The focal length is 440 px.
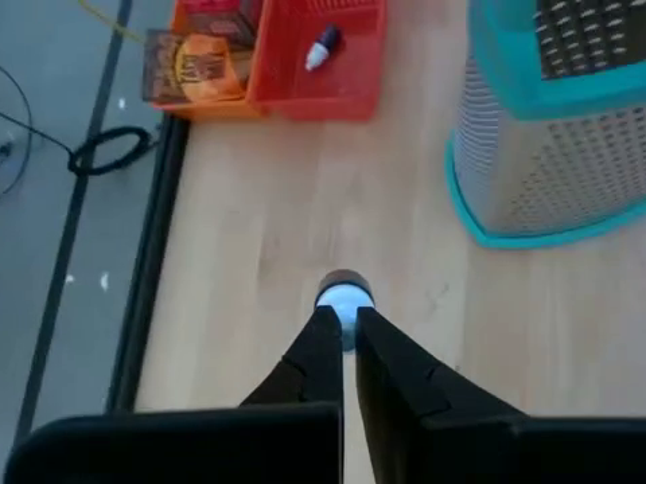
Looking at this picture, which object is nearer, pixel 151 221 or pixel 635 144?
pixel 635 144

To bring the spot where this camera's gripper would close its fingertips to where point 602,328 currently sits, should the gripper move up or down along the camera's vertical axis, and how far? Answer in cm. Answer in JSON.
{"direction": "down", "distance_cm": 4.2}

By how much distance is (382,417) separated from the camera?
77 millimetres

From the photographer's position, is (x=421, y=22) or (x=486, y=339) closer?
(x=486, y=339)

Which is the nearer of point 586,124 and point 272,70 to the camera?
point 586,124

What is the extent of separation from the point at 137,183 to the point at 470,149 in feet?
4.94

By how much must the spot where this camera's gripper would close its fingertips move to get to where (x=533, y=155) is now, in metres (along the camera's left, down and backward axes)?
(-0.101, -0.065, -0.116)

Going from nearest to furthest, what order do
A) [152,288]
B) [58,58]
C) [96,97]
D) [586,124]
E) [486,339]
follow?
[586,124] → [486,339] → [152,288] → [96,97] → [58,58]

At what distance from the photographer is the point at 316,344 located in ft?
0.27

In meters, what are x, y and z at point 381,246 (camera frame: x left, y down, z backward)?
(-0.050, 0.004, -0.382)

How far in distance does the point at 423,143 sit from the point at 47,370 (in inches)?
64.84

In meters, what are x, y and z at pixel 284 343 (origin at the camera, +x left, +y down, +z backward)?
(0.035, 0.091, -0.389)

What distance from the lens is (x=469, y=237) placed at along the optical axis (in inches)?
14.22

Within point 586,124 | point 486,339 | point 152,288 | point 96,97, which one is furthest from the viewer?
point 96,97

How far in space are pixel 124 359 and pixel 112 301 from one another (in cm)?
120.2

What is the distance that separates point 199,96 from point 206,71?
0.03 metres

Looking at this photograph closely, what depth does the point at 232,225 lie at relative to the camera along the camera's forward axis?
434 millimetres

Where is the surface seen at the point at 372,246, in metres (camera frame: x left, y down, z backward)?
(-0.042, 0.004, -0.384)

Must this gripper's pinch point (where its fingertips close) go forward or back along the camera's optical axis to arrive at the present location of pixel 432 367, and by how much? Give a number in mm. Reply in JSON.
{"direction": "back", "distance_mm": 36}

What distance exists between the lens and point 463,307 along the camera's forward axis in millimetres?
350

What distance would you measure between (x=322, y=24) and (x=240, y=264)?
10.28 inches

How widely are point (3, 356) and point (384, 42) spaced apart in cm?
183.9

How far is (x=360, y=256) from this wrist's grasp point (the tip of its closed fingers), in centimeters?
27.8

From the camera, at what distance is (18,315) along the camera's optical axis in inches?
63.67

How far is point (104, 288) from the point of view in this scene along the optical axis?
151.2 centimetres

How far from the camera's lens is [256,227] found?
1.392 feet

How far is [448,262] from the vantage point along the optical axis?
1.186 ft
